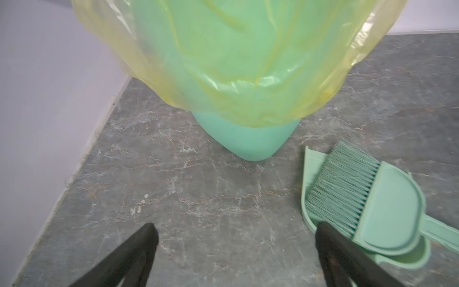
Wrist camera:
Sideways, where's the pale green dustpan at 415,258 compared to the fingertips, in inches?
8 inches to the right.
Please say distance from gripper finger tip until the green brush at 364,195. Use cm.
24 centimeters in a straight line.
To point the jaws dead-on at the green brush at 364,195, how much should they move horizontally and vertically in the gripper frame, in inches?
Move 8 inches to the right and 3 inches down.
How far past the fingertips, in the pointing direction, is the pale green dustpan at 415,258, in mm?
The pale green dustpan at 415,258 is 46 millimeters ahead.
